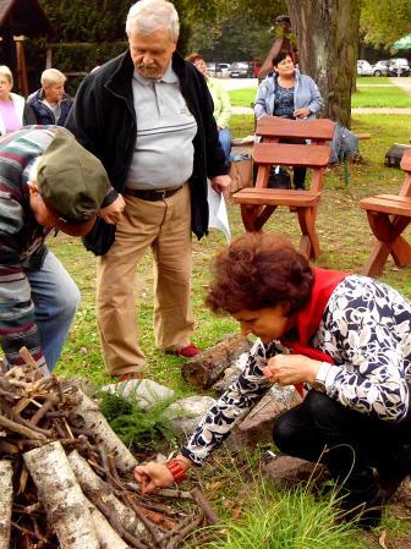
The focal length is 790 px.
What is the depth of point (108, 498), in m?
2.656
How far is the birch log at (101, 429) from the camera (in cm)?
293.6
